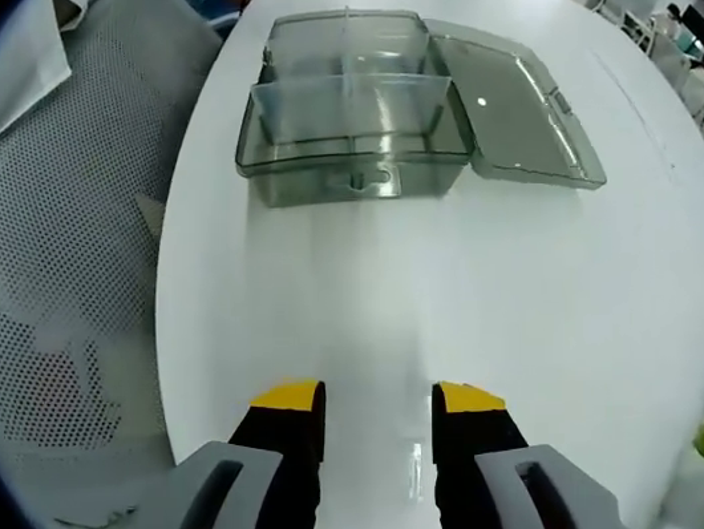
Estimate the camera's range to the box at (352, 120). Answer in cm. Reply in plain English. Around 16.2 cm.
nearer the camera? point (573, 298) or point (423, 496)
Reply in plain English. Point (423, 496) is nearer the lens.
I want to know how far point (380, 257) is from the camera. Answer in cm. Reply in plain English. Approximately 15.4 cm.
